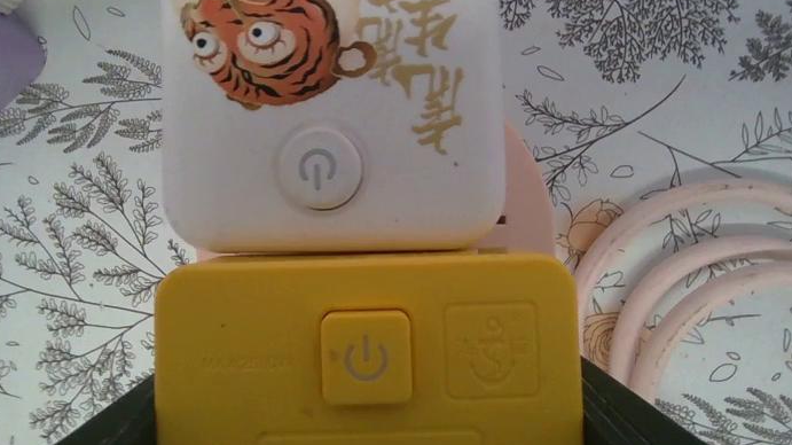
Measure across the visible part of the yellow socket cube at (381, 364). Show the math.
True size ≈ 5.9 cm
Opposite edges: (155, 364), (580, 364)
Size in pixels = 580 - 155 = 425 px
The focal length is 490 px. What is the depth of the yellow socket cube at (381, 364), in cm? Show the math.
Depth = focal length * true size / size in pixels = 490 * 5.9 / 425 = 6.8 cm
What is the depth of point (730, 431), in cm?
15.4
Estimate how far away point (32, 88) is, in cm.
17.7
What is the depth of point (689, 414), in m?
0.155
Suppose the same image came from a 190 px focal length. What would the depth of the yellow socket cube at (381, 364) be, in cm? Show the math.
Depth = focal length * true size / size in pixels = 190 * 5.9 / 425 = 2.6 cm
